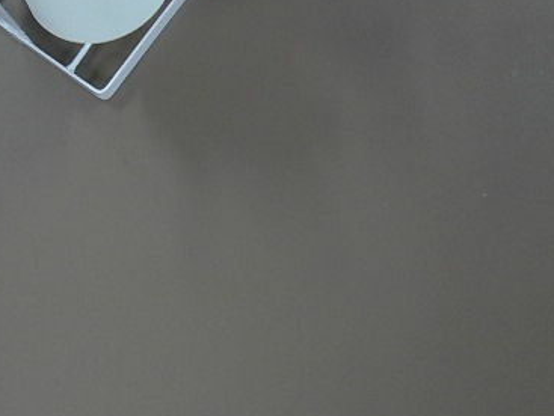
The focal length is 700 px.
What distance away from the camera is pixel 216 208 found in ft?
1.33

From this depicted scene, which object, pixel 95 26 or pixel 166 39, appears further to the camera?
pixel 166 39

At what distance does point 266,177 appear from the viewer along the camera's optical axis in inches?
16.08

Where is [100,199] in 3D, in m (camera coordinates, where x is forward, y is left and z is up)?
(0.402, 0.103, 0.005)

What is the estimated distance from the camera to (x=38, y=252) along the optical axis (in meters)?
0.40

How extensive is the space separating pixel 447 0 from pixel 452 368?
0.696ft

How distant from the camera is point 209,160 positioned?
40.8 cm

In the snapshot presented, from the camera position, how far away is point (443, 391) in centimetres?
39.7

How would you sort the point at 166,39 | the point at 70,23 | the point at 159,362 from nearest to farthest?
the point at 70,23 < the point at 159,362 < the point at 166,39

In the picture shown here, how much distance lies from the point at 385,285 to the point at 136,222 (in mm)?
146

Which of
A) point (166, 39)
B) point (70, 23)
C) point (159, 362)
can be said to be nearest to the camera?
point (70, 23)

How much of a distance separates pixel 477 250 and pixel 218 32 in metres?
0.20

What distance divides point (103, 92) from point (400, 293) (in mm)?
205

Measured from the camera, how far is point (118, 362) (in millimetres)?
390

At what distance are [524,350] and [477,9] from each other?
197 mm

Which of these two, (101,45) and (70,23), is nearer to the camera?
(70,23)

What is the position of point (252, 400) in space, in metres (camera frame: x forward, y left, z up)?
(0.391, 0.013, -0.108)

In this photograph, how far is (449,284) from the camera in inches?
15.95

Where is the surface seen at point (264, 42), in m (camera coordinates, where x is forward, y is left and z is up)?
(0.419, 0.007, 0.098)

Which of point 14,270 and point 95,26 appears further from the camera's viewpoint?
point 14,270

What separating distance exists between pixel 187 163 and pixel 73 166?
0.07 m

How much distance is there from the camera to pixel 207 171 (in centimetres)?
40.7

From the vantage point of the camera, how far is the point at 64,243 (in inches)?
15.66
